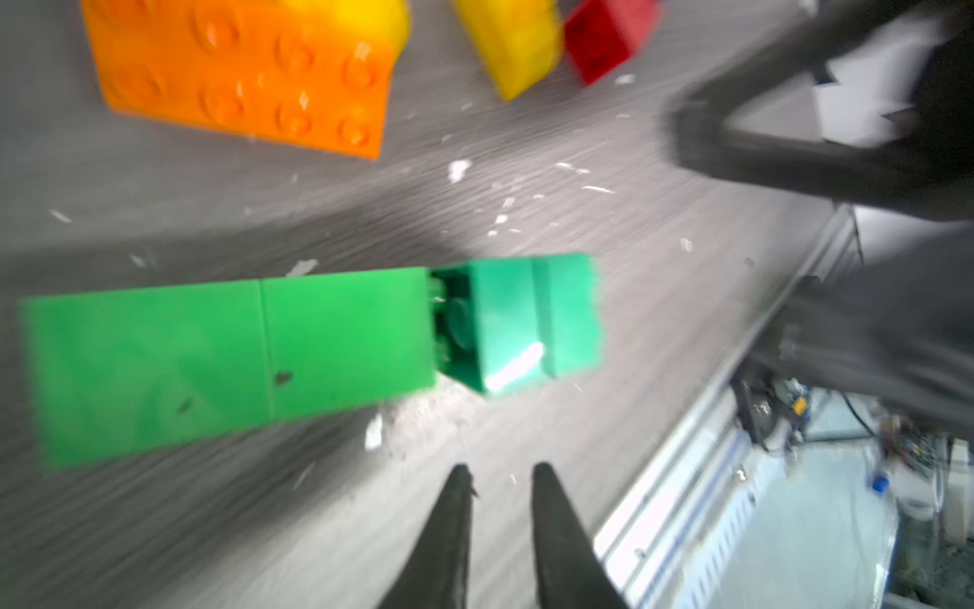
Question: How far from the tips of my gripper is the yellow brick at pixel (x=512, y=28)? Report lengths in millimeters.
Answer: Approx. 158 mm.

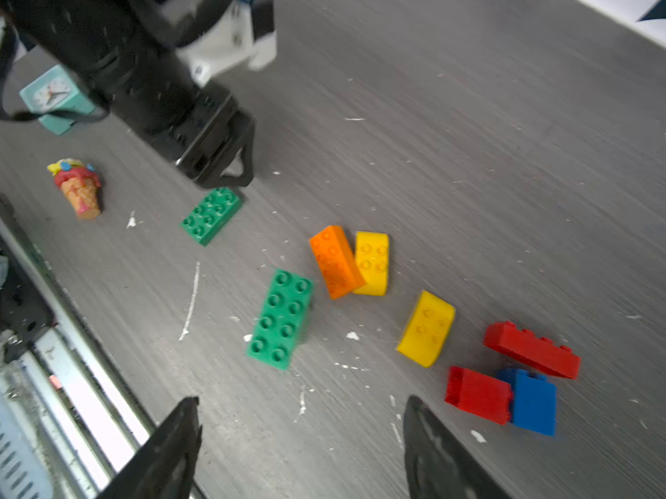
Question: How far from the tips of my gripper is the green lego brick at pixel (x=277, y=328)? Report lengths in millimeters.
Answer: Approx. 131 mm.

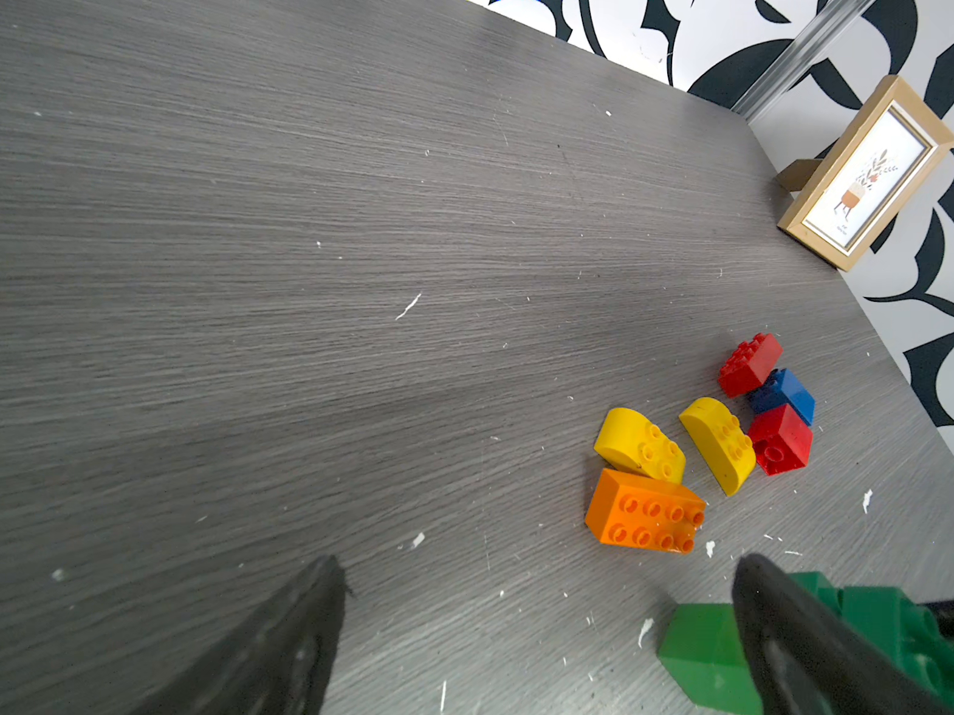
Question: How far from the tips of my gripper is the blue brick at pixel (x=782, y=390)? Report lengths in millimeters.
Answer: Approx. 318 mm.

